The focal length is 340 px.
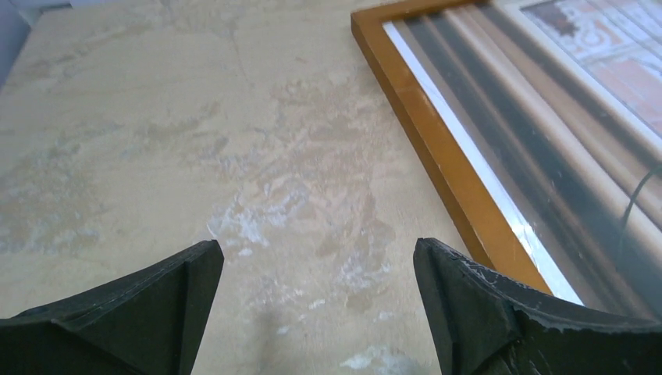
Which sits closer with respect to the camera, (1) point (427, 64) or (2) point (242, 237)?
(2) point (242, 237)

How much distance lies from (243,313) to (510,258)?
0.478 ft

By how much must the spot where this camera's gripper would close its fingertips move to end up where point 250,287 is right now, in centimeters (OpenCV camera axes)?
(-4.1, 3.1, 4.4)

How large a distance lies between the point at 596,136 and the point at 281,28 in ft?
0.931

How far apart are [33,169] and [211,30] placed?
20.1 cm

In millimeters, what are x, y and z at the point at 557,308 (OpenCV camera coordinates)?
(49, 26, 74)

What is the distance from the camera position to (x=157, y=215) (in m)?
0.224

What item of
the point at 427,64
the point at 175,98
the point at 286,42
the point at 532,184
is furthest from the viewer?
the point at 286,42

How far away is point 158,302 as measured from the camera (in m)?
0.096

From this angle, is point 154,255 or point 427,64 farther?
point 427,64

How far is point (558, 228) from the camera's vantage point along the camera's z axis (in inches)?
7.37

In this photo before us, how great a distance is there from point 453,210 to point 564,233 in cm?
6.1

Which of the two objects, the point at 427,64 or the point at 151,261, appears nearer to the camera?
the point at 151,261

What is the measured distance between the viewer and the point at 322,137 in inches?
9.83

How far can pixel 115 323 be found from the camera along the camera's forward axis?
7.8cm

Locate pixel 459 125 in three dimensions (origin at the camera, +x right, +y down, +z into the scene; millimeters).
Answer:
(85, -45, 231)

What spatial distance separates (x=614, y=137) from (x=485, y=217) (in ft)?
0.381

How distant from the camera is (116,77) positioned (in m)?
0.312

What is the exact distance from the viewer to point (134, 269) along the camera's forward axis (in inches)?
8.03

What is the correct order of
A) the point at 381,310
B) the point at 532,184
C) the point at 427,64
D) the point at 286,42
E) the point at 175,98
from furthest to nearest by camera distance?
the point at 286,42, the point at 175,98, the point at 427,64, the point at 532,184, the point at 381,310

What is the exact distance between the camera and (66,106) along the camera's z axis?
0.966 ft

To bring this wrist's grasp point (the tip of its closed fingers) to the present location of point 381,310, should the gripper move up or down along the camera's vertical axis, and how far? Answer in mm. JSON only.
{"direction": "down", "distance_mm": 39}

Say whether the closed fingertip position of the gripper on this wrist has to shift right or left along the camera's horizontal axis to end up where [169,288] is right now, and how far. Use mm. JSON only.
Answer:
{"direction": "left", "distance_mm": 44}

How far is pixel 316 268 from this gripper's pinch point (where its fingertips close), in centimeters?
5.1

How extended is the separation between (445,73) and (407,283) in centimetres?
16.7

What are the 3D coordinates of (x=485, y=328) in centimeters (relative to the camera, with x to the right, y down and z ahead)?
(3.9, 3.6, 8.8)

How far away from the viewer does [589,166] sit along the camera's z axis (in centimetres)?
21.0
